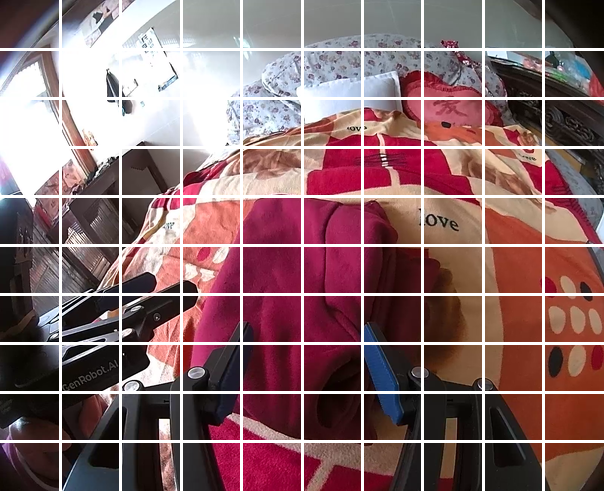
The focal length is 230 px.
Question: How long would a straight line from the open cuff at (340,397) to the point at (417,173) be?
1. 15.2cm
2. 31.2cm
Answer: 2.

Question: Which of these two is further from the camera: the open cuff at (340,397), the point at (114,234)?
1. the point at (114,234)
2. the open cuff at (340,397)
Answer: 1.

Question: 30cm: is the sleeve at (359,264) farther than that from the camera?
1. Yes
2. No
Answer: 2.

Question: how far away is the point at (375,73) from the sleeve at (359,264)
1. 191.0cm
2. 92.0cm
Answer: 2.

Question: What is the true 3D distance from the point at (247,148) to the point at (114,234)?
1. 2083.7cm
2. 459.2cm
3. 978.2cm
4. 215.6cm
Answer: 4.

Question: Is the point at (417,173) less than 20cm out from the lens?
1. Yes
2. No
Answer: 2.

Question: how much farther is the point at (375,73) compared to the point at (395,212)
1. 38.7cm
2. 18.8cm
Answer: 1.

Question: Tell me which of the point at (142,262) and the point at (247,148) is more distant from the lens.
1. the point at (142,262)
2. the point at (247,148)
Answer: 2.

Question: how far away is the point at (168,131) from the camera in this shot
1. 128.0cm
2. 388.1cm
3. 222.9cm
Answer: 1.

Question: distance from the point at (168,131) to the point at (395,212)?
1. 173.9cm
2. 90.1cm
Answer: 1.

